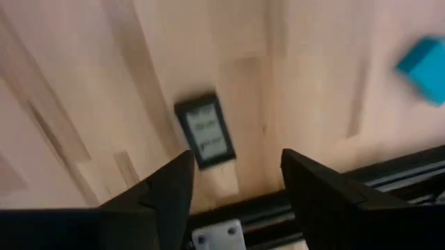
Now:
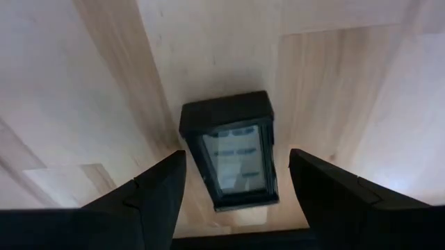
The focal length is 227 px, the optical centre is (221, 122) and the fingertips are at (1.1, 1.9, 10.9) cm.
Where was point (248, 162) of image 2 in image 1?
[213, 130]
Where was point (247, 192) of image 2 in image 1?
[217, 153]
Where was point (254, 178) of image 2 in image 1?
[218, 142]
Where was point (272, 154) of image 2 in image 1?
[225, 123]
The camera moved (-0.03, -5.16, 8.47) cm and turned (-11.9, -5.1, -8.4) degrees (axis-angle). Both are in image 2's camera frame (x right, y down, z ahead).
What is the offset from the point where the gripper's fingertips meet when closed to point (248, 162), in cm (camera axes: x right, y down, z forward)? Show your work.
Same point in image 1: (213, 130)
Lens distortion: small
Corrected for the turn = (213, 130) rotated by (11.9, 5.1, 8.4) degrees = (236, 83)
Shift in y = 83 − 162 = -79 px
Pixels from centre = 83 − 122 = -39 px
Depth = (focal length × move down − pixels from centre × move ahead) ÷ shift = (227 × (-5.16) − (-39) × 8.47) ÷ (-79) = (-1171.32 − (-330.33)) ÷ (-79) = -840.99 ÷ (-79) = 10.6 cm
Right of the camera = (x − centre x) × depth ÷ focal length = (248 − 221) × 10.6 ÷ 227 = 1.3 cm
Down from the camera = (y − centre y) × depth ÷ focal length = (162 − 122) × 10.6 ÷ 227 = 1.9 cm
From the fingertips = (right, down, depth) − fingertips = (1.3, 1.9, 10.6) − (1.1, 1.9, 10.9) = (0.2, 0.0, -0.3) cm
Between the fingers? yes
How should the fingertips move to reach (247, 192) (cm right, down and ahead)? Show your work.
Same point in image 1: (217, 153)
Lens distortion: small
Corrected for the turn = (217, 153) rotated by (11.9, 5.1, 8.4) degrees = (236, 106)
Shift in y = 106 − 192 = -86 px
Pixels from centre = 106 − 122 = -16 px
Depth = (focal length × move down − pixels from centre × move ahead) ÷ shift = (227 × (-5.16) − (-16) × 8.47) ÷ (-86) = (-1171.32 − (-135.52)) ÷ (-86) = -1035.8 ÷ (-86) = 12.0 cm
Right of the camera = (x − centre x) × depth ÷ focal length = (247 − 221) × 12.0 ÷ 227 = 1.4 cm
Down from the camera = (y − centre y) × depth ÷ focal length = (192 − 122) × 12.0 ÷ 227 = 3.7 cm
From the fingertips = (right, down, depth) − fingertips = (1.4, 3.7, 12.0) − (1.1, 1.9, 10.9) = (0.3, 1.8, 1.1) cm
Between the fingers? no
